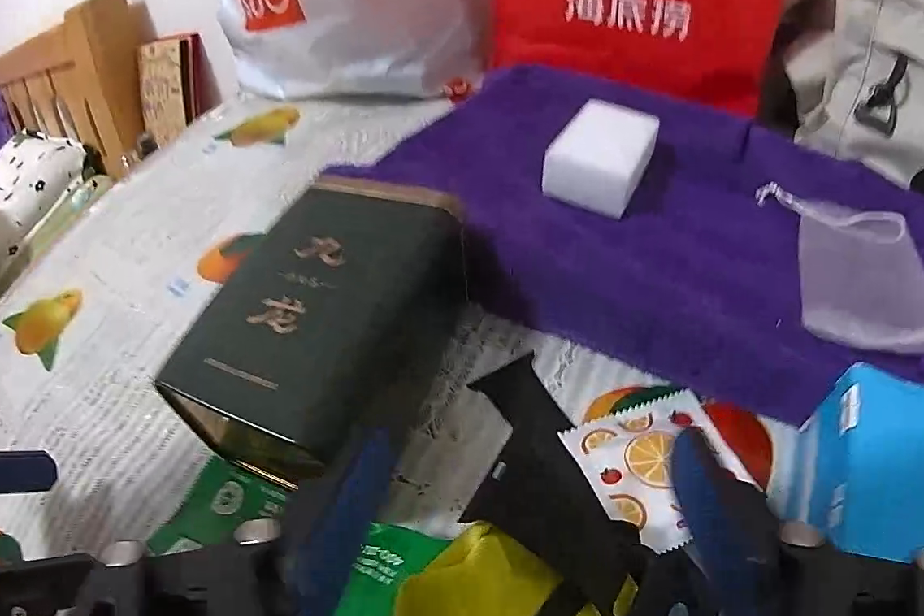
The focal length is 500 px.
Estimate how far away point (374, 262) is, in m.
0.171
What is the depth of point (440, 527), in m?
0.170
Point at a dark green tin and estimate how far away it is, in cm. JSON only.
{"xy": [325, 311], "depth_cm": 15.5}
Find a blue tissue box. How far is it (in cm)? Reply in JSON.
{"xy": [918, 498], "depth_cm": 11.5}
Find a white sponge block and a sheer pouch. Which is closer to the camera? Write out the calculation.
White sponge block: at (601, 157), depth ≈ 27.4 cm
Sheer pouch: at (869, 279), depth ≈ 23.8 cm
Comparison: 23.8 < 27.4
Closer to the camera: sheer pouch
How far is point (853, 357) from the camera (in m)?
0.211
